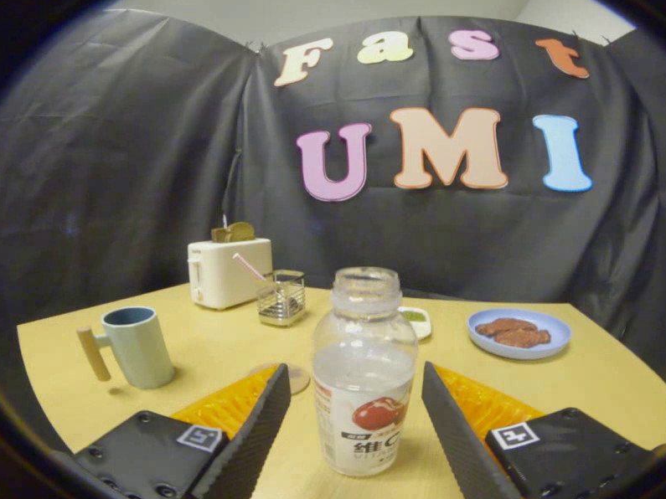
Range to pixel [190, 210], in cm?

about 120.1 cm

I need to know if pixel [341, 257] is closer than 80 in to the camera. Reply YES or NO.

YES

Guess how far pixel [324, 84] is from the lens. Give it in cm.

about 96.2 cm

